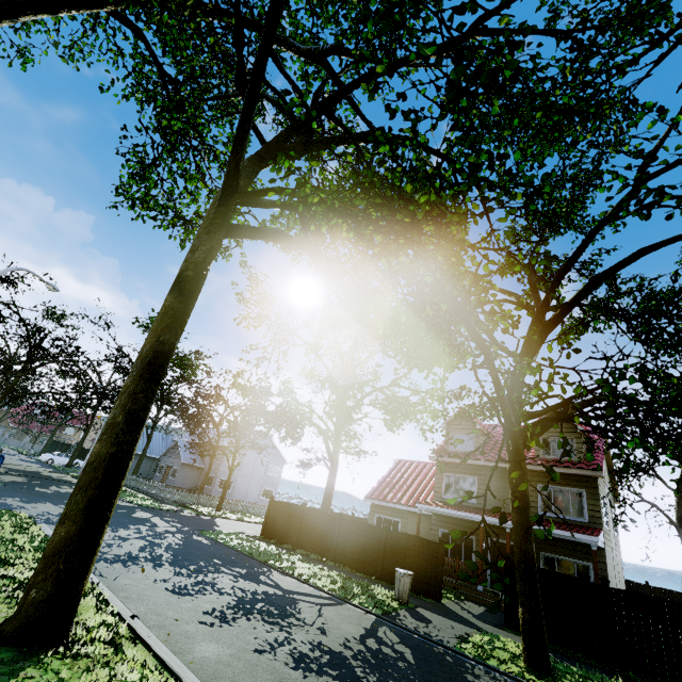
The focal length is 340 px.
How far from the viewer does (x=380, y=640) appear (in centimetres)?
834

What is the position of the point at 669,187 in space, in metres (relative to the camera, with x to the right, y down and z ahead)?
(5.73, -2.68, 5.95)

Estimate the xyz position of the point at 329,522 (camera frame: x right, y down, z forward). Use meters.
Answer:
(-0.59, 9.66, 18.12)

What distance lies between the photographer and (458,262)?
228 inches

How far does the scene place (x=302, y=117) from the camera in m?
5.47

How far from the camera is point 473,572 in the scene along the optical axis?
622 inches

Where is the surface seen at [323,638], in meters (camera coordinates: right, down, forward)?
(-0.39, 6.67, 7.64)

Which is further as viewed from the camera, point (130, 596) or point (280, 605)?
point (280, 605)

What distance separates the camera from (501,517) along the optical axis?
435 centimetres

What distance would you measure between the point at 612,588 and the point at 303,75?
2445cm

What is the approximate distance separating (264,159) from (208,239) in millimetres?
3526

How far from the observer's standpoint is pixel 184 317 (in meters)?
7.49

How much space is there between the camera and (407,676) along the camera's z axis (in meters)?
6.76

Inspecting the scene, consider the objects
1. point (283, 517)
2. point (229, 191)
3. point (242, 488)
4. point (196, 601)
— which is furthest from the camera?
point (242, 488)

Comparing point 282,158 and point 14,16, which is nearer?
point 282,158

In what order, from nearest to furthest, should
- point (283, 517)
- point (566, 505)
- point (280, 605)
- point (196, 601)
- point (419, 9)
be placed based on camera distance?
point (419, 9) → point (196, 601) → point (280, 605) → point (566, 505) → point (283, 517)

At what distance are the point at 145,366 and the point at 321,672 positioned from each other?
256 inches

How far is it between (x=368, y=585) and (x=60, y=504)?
49.7 feet

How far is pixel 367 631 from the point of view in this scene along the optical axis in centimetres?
878

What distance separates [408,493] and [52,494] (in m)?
20.8

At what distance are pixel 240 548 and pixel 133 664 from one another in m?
11.8

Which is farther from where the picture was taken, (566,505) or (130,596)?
(566,505)

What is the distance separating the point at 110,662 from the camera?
16.1 ft
